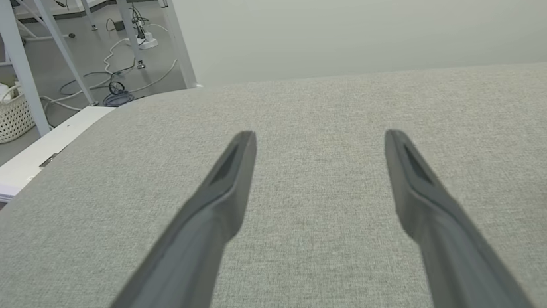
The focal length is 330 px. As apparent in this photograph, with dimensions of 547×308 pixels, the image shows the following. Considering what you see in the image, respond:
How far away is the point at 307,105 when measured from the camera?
1.260ft

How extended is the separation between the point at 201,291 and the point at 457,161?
0.866 ft

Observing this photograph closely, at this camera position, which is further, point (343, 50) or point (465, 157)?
point (343, 50)

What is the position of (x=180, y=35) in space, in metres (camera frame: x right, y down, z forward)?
(-0.205, -0.262, 0.708)

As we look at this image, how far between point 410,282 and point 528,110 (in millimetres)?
239

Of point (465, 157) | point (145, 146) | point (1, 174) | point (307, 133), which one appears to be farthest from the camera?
point (1, 174)

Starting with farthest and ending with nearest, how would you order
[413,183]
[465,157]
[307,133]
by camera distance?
[307,133], [465,157], [413,183]

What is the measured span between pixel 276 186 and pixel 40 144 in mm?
790

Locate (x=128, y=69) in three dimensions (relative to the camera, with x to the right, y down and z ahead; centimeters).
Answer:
(-72.4, -43.0, 165.9)

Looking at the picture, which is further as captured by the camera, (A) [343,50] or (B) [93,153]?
(A) [343,50]

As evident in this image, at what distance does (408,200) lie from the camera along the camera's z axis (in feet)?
0.269

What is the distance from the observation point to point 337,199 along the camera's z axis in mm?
262

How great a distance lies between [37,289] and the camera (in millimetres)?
258

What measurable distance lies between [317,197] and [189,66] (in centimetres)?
59.3

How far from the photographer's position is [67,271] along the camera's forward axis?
0.870ft

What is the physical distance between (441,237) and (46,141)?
0.969 m

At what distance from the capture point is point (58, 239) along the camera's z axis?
0.294 m

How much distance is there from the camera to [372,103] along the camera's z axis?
36.5 centimetres

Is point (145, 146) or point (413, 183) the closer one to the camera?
point (413, 183)

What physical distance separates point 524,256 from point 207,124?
0.324m

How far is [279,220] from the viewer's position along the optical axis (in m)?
0.258

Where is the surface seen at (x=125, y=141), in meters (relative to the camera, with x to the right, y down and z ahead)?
(-0.175, -0.017, 0.404)

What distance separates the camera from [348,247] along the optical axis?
229 mm
